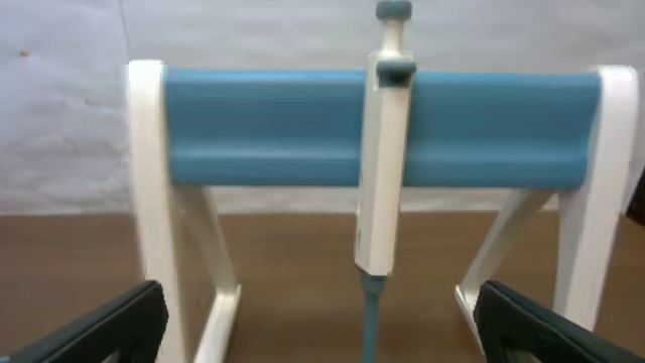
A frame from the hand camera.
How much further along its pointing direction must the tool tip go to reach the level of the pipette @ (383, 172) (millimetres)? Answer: about 99 mm
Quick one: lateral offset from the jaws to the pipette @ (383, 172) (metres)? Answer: 0.033 m right
